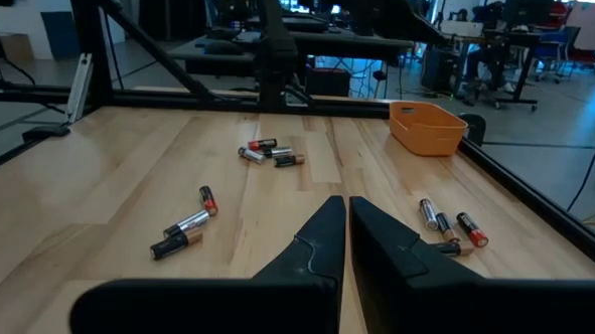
Q: In this wrist-cam shot, is the silver battery near (426, 206) on the left or the right side of the fingers?
A: Right
Q: What is the distance between the camera and the silver battery near (426, 206)?
A: 0.407 meters
